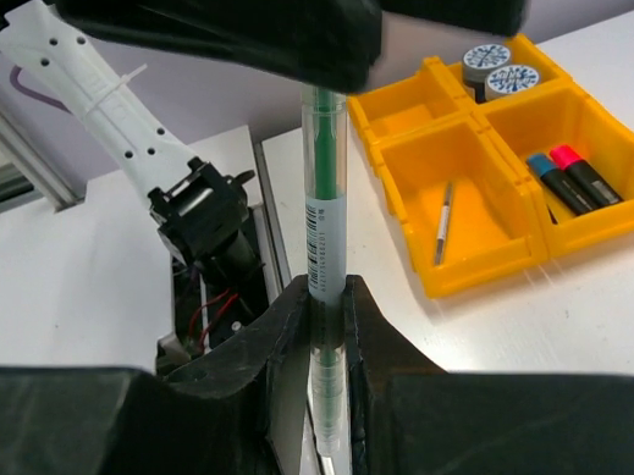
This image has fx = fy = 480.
depth from camera for pixel (70, 364)
Use inches. Round it. About 21 inches.
depth from camera for pixel (235, 186)
Use inches. Round it. About 19 inches.
depth from camera for pixel (181, 197)
Use inches. Round it. About 18 inches.
depth from camera for pixel (567, 318)
Use inches. Round it. About 16 inches.
depth from camera for pixel (72, 263)
Use inches. Round it. About 26 inches.
